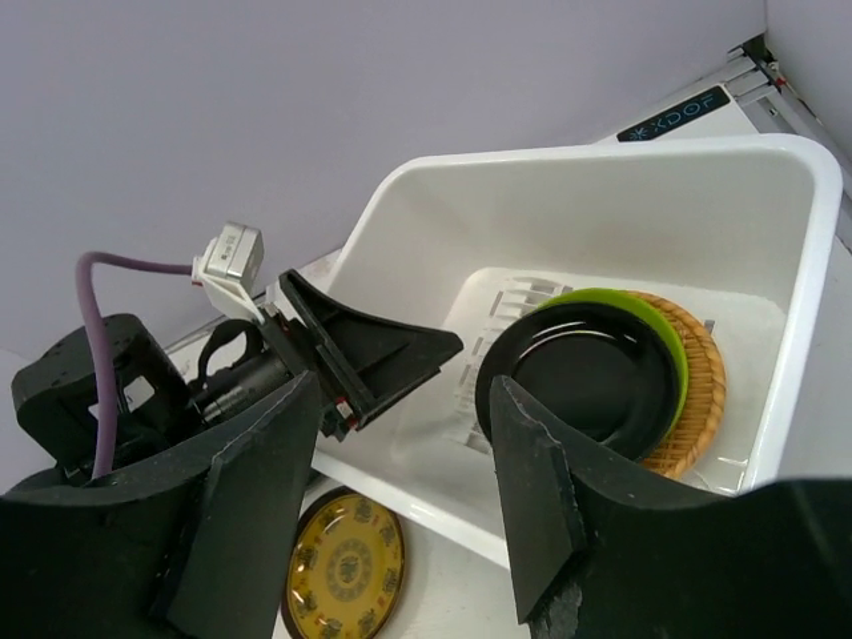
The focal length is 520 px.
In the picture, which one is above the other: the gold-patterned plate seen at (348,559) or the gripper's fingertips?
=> The gripper's fingertips
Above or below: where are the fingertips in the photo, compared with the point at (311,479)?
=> Above
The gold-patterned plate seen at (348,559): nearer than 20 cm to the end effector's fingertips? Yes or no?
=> No
